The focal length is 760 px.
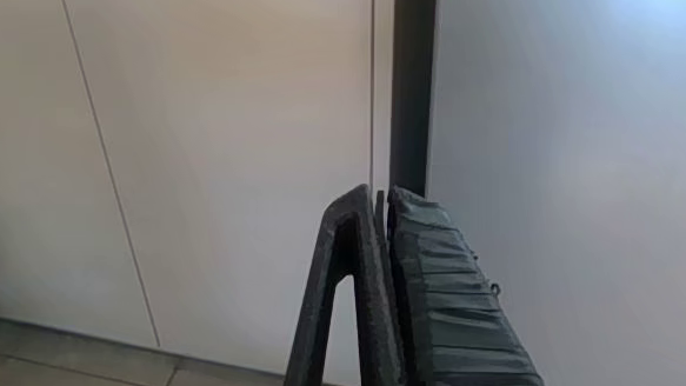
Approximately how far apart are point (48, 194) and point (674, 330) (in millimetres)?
712

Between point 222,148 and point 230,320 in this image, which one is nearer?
point 222,148

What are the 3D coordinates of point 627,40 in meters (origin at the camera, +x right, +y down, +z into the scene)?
(0.200, -0.107, 0.544)

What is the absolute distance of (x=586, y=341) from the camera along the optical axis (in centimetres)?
72.5

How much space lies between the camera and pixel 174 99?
0.778 metres

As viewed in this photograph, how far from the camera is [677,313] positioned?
26.60 inches

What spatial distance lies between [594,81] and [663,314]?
24.5cm

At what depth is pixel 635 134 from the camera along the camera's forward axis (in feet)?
1.917

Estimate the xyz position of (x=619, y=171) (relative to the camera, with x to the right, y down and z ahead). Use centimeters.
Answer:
(21.8, -1.6, 60.5)

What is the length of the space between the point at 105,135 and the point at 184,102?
0.117m

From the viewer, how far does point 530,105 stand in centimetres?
59.3

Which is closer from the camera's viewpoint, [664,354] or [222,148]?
[664,354]

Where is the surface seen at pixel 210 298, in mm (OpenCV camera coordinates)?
(-171, 136, 956)

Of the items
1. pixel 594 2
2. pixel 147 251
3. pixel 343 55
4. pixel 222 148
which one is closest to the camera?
pixel 594 2

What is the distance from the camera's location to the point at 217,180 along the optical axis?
2.725 ft

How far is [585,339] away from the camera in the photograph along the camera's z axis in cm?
72.4

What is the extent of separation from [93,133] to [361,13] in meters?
0.346

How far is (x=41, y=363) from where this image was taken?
1124mm

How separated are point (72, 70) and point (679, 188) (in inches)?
23.31

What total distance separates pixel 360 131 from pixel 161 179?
0.813 feet

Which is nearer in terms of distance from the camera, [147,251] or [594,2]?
[594,2]

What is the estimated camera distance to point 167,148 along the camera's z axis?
0.820 meters

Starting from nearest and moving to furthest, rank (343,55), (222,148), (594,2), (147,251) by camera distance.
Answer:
(594,2) < (343,55) < (222,148) < (147,251)
